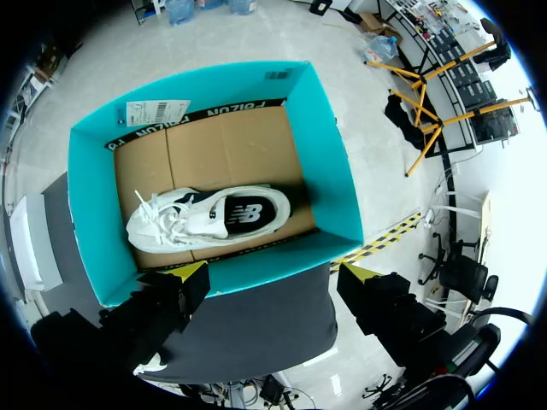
Between the point at (424, 168) and the corner shoebox located at (329, 171), which is at greater depth?
point at (424, 168)
Say the depth of the point at (356, 108). (Unit: m) Just the number.
1.33
How far back from the lens is the point at (283, 165)? (Unit: m) Just the number.
0.35
need distance the point at (241, 215) to the point at (317, 89)
(Unit: m) Just the number.
0.23
distance camera the point at (317, 89)
(Unit: m) Just the number.
0.22
